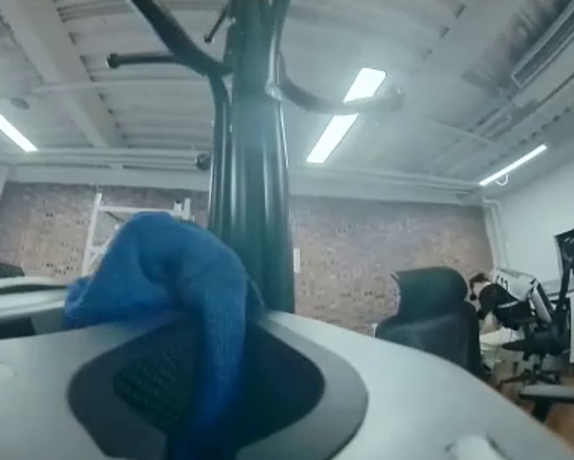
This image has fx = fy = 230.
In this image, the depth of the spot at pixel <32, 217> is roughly 183.5cm.
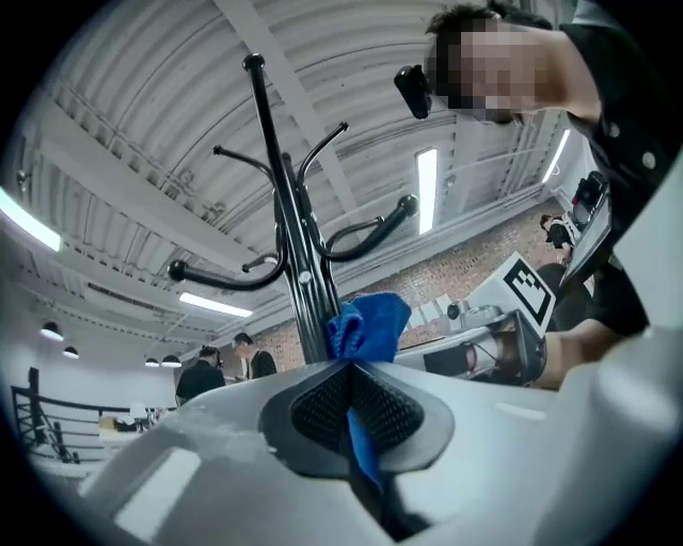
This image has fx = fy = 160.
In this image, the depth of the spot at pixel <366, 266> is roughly 275.7cm.
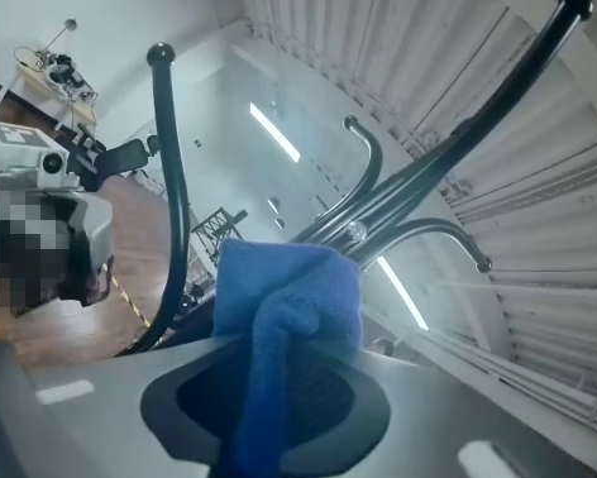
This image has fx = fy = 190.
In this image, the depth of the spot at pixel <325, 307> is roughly 9.9cm.
